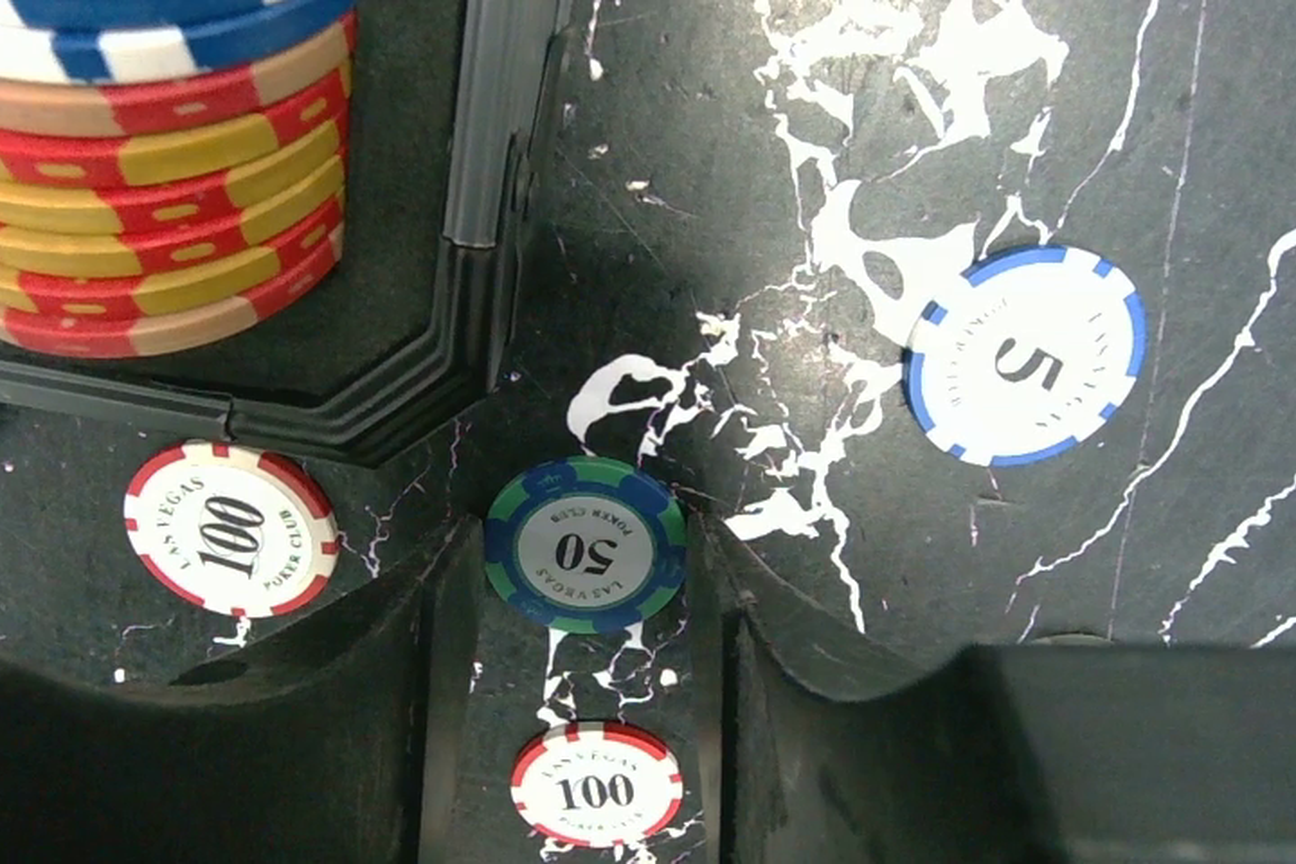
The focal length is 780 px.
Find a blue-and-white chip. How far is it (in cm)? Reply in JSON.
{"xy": [1028, 342], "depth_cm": 13.1}
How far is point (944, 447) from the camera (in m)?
0.140
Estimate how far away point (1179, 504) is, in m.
0.148
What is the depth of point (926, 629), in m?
0.162
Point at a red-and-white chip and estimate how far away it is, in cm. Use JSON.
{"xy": [227, 512], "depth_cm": 14.8}
